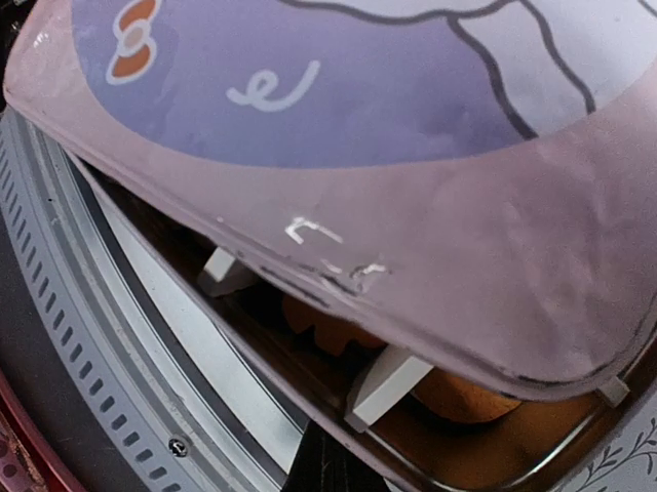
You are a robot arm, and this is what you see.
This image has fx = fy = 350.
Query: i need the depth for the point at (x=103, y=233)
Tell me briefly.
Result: Maybe 14.6 cm.
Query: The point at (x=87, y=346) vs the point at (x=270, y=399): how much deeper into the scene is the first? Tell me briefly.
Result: By about 2.2 cm.
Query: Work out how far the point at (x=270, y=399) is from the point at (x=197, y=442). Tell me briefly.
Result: Around 4.8 cm, point to point.
